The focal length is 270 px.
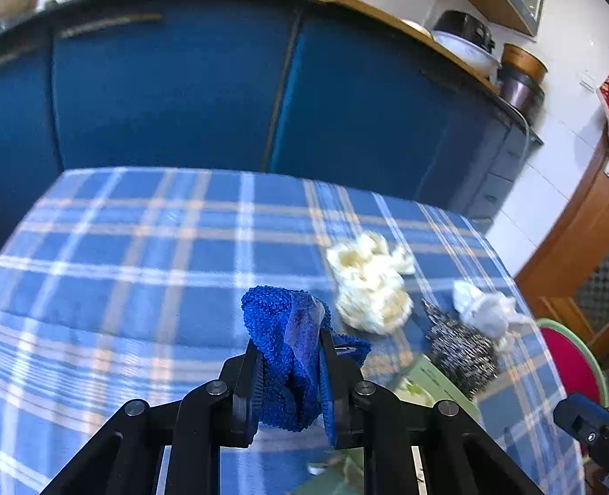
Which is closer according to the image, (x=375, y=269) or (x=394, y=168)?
(x=375, y=269)

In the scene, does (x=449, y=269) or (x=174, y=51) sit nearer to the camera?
(x=449, y=269)

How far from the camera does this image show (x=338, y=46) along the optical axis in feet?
1.221

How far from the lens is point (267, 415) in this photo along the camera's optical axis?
0.096 metres

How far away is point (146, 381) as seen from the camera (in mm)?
115

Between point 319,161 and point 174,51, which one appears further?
point 319,161

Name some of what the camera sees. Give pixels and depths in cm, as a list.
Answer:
- crumpled blue knitted cloth [286,338]: 9.8 cm
- blue plaid table [123,272]: 16.1 cm

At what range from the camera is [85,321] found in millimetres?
126

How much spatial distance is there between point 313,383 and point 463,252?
0.267 metres

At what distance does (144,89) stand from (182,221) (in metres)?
0.269

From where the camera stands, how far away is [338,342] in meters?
0.119

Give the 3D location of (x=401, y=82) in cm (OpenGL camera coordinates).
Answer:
(20.4, 34.4, -46.3)

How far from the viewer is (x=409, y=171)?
67.0cm

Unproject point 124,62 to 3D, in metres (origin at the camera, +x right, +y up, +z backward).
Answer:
(-0.250, 0.271, -0.256)

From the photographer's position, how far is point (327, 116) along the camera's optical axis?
18.53 inches

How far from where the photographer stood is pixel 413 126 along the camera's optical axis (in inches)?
22.24

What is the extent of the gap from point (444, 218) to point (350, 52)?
1.071 feet

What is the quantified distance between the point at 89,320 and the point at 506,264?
1577mm
